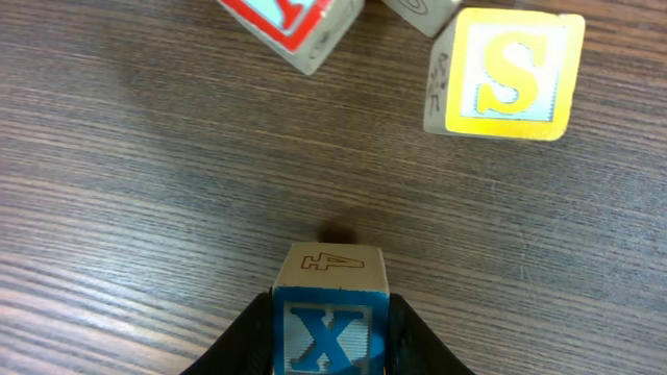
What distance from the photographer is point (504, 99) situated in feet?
0.27

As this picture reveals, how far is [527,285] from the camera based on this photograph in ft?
0.39

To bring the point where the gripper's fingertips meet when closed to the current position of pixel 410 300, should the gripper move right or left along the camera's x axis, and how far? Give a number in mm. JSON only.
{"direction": "right", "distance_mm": 29}

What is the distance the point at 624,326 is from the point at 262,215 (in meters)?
0.14

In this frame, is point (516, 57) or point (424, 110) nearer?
point (516, 57)

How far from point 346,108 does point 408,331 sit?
0.241 ft

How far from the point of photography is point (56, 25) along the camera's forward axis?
12.0cm

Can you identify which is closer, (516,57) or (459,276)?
(516,57)

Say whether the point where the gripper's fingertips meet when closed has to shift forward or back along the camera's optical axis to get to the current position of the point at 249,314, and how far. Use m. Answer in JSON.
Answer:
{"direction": "back", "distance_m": 0.017}

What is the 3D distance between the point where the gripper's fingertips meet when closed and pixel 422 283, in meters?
0.04

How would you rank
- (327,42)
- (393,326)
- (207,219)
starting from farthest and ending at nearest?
1. (207,219)
2. (327,42)
3. (393,326)

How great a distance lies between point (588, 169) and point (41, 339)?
22.1 centimetres

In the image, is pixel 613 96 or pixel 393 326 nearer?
pixel 393 326

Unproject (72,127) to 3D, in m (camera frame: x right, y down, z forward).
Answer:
(-0.097, -0.022, 0.126)

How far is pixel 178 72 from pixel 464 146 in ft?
0.34

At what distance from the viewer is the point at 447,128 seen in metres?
0.08

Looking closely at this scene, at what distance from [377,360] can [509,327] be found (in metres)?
0.07

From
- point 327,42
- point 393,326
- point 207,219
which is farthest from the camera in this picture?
point 207,219

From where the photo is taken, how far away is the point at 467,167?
115mm

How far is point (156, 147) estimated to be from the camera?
124 mm

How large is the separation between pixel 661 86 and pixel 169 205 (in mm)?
170

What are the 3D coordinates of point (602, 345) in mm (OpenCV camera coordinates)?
(98, 57, 120)

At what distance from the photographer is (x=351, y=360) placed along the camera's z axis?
0.277 feet

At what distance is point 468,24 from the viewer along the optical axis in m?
0.08

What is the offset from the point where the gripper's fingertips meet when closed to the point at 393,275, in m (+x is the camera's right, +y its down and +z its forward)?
(0.023, -0.003, 0.028)

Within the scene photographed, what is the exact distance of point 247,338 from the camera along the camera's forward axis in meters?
0.07

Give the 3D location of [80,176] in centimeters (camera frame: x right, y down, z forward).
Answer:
(-9.6, -0.4, 12.8)
